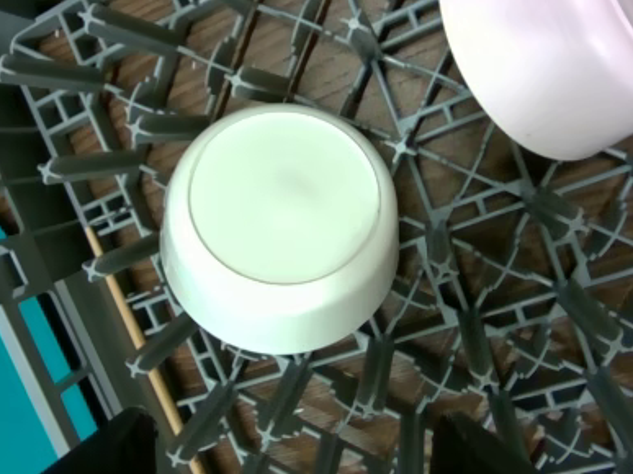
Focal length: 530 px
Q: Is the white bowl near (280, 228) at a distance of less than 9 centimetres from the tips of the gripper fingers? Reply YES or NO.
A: NO
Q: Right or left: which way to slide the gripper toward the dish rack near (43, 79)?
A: left
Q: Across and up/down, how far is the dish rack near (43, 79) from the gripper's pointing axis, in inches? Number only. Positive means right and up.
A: (-5.1, 1.4)
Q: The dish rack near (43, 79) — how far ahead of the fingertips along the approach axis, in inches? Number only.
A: 8.2
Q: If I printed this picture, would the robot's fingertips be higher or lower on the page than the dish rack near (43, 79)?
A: lower
